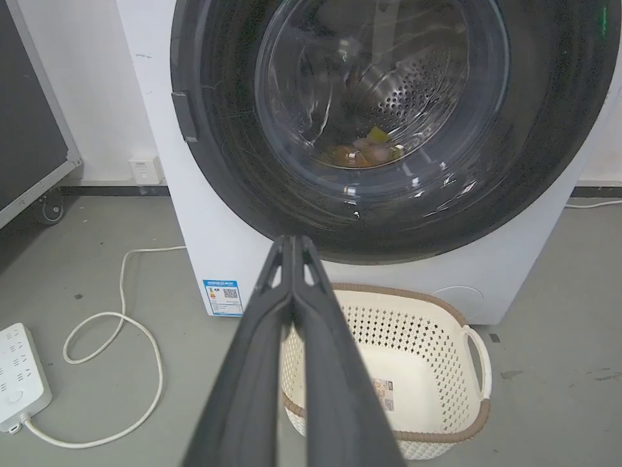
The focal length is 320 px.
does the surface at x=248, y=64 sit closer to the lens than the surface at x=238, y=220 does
Yes.
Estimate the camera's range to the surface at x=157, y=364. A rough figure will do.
That's 633 mm.
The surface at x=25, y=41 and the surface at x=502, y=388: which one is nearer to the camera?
It's the surface at x=502, y=388.
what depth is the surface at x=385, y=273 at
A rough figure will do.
583 mm from the camera.
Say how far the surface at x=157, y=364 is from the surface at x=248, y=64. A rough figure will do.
Somewhere around 589 mm.
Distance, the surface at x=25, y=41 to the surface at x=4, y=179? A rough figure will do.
The distance is about 408 mm.
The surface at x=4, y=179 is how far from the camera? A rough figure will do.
794 mm or so.
